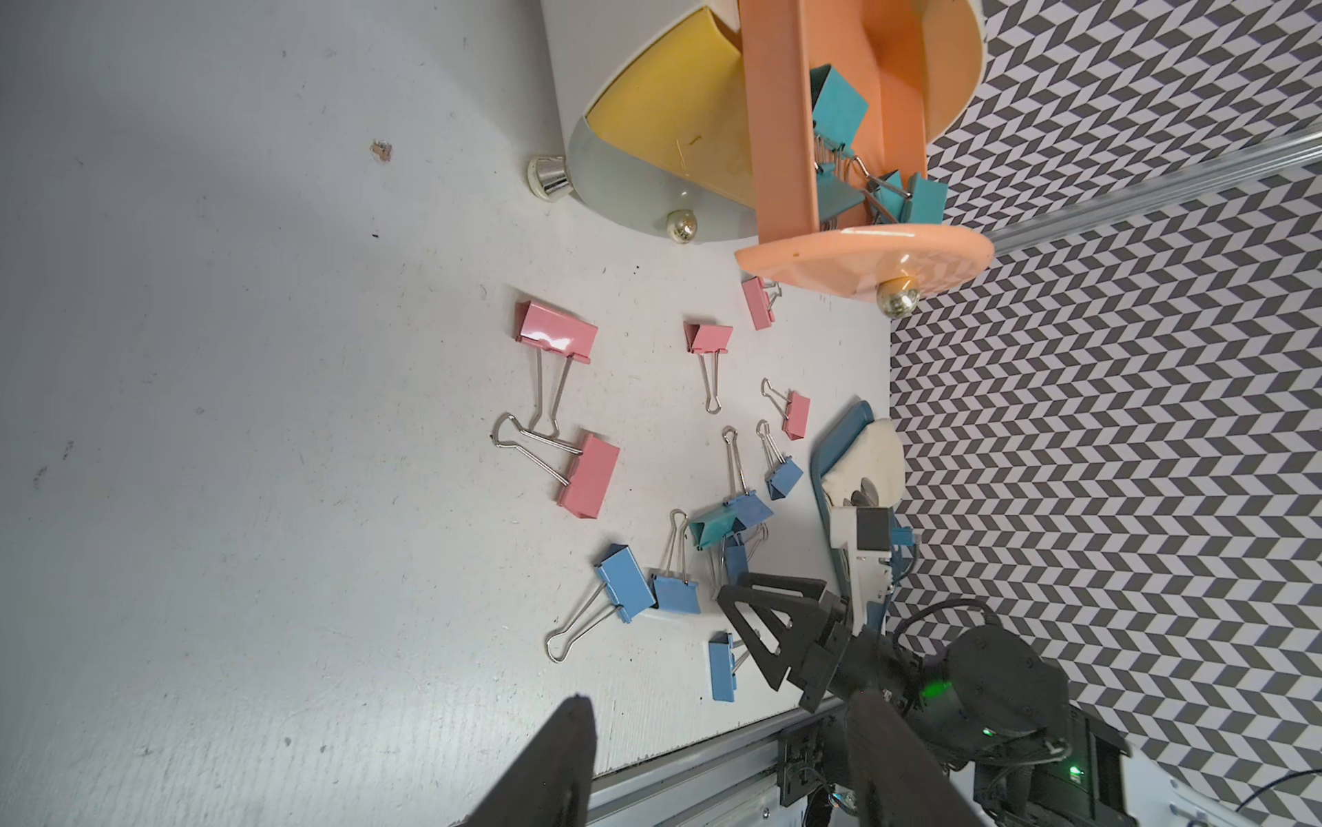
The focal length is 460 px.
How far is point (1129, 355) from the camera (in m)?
0.702
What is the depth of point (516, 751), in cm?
28.8
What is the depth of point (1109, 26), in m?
0.530
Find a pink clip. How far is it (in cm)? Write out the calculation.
Pixel: (553, 331)
Edge pixels: (520, 319), (592, 344)
Apparent size = √((592 − 520)² + (344 − 319)²) = 76 px
True size ≈ 5.2 cm
Depth = focal length × true size / apparent size = 460 × 5.2 / 76 = 31.5 cm
